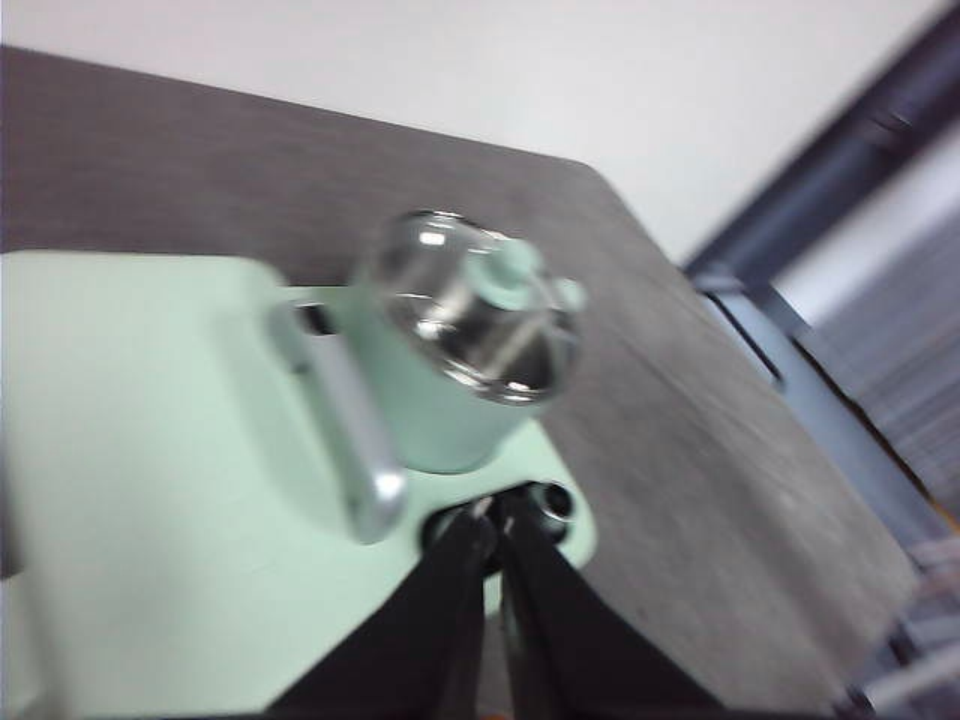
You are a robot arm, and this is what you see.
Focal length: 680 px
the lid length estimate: 147mm.
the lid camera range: 420mm.
